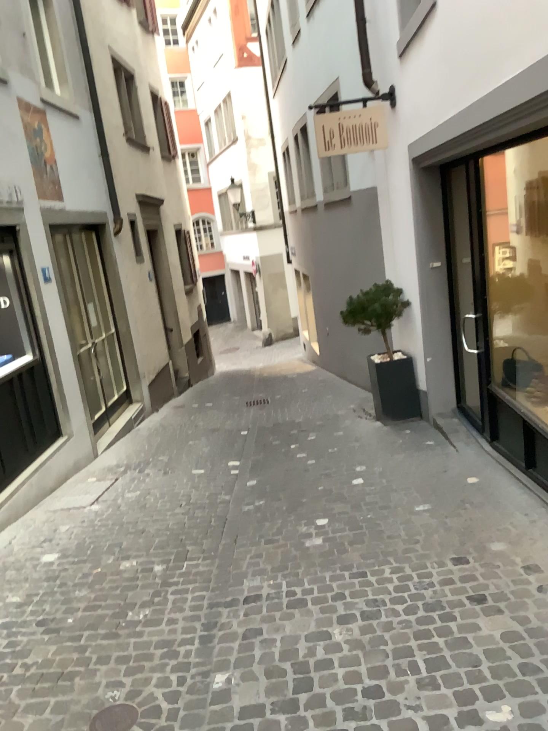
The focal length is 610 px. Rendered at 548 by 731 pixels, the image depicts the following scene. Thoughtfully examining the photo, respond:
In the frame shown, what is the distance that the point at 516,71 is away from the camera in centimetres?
283

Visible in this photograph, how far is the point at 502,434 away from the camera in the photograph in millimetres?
4680

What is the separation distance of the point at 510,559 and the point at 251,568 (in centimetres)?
140

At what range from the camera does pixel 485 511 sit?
148 inches

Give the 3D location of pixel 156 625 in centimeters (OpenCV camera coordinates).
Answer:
(-58, 128, 300)

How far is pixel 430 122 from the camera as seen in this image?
4.54 meters

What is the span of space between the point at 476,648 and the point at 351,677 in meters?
0.52

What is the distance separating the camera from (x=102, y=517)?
4688mm

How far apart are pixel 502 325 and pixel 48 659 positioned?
3.86 m

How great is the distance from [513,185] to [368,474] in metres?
2.46

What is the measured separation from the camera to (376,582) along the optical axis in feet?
10.1

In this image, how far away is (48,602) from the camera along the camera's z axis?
3.36 m

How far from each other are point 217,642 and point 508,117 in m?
3.05

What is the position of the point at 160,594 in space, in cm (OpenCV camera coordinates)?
(-63, 125, 332)

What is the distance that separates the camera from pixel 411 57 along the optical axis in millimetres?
4848

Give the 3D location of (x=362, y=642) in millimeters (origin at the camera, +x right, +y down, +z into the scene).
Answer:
(372, 1188, 2602)

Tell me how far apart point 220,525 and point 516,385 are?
244 cm

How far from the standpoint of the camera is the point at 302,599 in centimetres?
303
